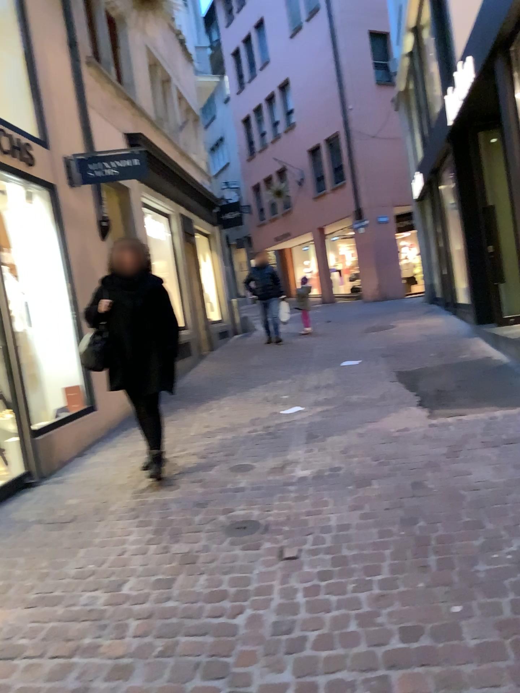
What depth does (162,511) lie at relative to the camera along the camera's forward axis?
3357 mm

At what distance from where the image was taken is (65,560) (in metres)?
2.88

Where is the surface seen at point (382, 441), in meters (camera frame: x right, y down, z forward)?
(0.87, 0.72, 4.03)

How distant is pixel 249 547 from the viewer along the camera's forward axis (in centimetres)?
280

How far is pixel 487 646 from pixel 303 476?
73.7 inches

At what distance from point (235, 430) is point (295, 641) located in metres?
2.92

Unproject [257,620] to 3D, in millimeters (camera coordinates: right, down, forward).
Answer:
(-6, 1080, 2199)

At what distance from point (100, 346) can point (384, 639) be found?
282 cm

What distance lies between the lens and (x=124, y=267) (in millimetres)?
4090

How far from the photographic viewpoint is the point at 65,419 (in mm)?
4848

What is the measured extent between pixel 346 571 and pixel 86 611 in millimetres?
1107

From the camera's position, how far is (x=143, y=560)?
2.78 meters

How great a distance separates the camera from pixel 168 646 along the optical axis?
6.97 feet

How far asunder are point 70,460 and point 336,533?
2757mm

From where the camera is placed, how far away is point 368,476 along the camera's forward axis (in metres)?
3.44

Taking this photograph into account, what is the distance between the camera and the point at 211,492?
3578mm

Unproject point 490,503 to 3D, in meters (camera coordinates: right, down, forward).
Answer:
(1.12, 0.80, 2.78)
